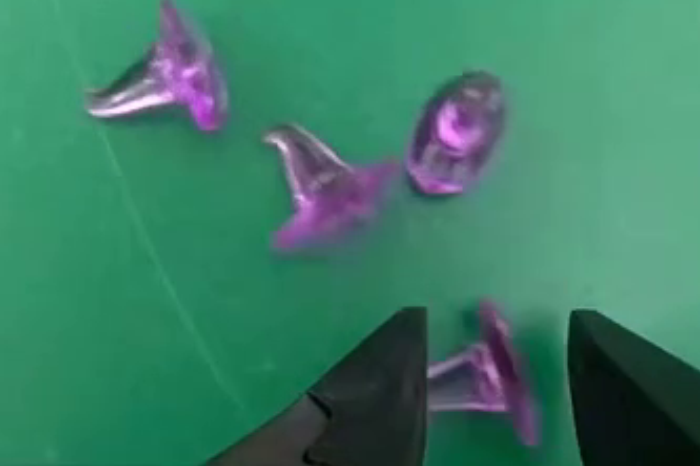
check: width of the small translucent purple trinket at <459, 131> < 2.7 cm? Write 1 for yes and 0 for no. 1
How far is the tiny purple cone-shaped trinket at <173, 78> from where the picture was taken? roughly 12 cm
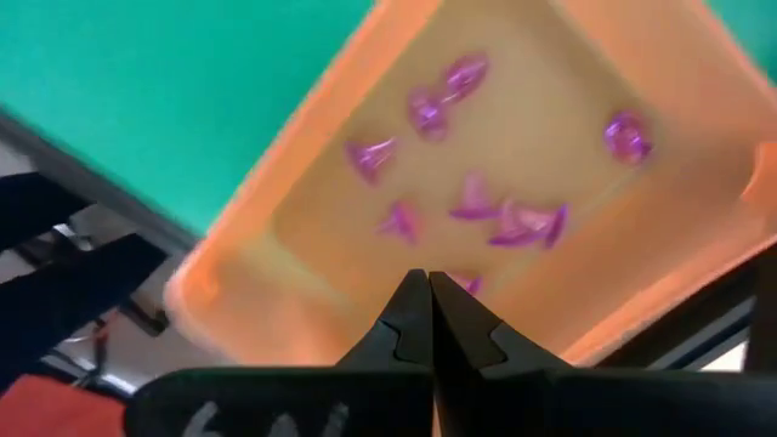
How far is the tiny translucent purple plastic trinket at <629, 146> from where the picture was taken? roughly 16 cm
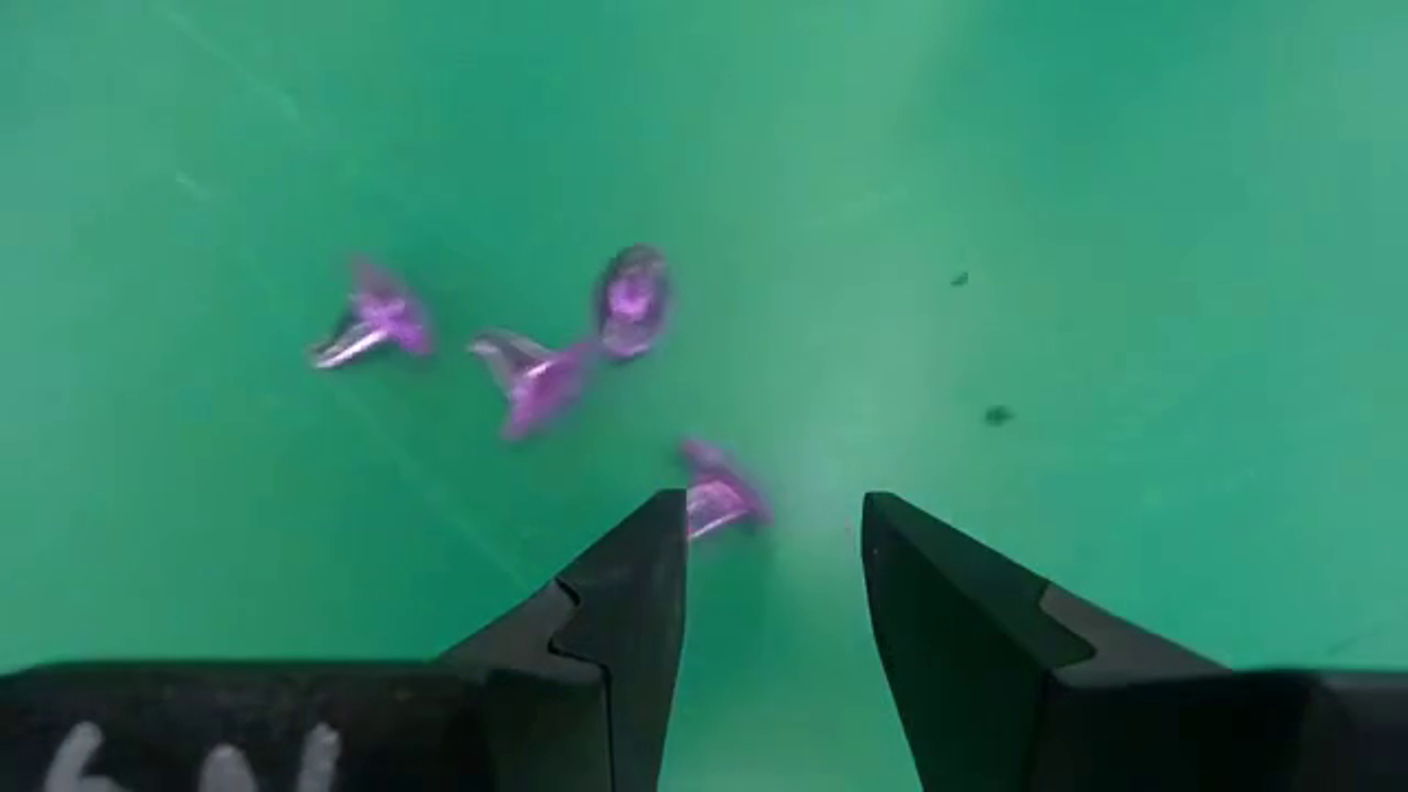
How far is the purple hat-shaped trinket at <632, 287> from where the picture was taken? roughly 15 cm
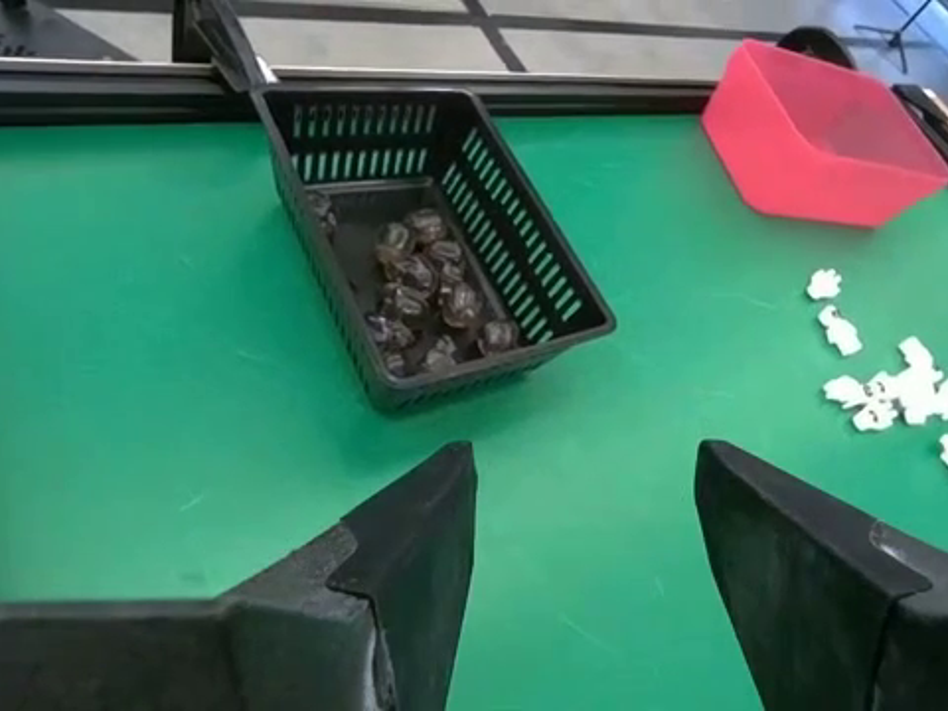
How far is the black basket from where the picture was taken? roughly 32 cm
